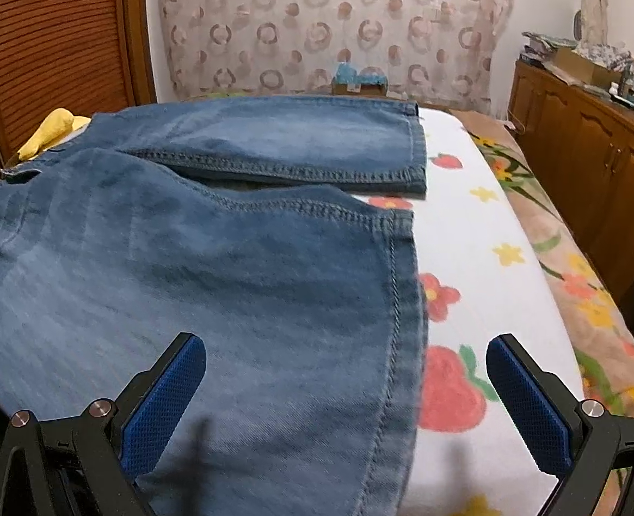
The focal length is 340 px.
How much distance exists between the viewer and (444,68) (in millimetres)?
1736

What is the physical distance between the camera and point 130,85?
3.749 ft

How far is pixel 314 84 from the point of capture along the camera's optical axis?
76.62 inches

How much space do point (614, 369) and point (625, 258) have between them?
917 millimetres

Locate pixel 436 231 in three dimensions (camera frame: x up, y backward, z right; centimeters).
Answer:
(2.0, -25.4, 9.2)

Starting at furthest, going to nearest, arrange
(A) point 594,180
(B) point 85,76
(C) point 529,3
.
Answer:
(C) point 529,3
(A) point 594,180
(B) point 85,76

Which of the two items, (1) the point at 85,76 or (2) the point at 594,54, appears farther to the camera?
(2) the point at 594,54

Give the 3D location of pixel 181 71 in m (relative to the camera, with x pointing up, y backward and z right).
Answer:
(1.227, -1.940, -0.931)

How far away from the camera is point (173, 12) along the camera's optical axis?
65.49 inches

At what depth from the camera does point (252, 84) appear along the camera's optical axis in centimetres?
197.1

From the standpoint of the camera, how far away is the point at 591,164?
3.505 feet

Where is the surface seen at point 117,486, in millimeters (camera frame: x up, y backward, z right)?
(-44, -47, -39)

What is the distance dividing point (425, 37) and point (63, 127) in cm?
188.4

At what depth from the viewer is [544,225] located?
0.550 m

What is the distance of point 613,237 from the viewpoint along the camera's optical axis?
0.958 metres

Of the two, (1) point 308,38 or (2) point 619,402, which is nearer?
(2) point 619,402

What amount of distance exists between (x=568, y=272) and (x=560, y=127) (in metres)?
1.305

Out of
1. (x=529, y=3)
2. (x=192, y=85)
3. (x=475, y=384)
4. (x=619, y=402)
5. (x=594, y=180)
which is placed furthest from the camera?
(x=192, y=85)

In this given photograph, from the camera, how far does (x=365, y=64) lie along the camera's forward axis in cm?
182.7

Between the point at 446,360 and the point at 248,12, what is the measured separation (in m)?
2.198

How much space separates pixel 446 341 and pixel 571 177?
5.142 feet

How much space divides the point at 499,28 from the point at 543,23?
12.95 inches
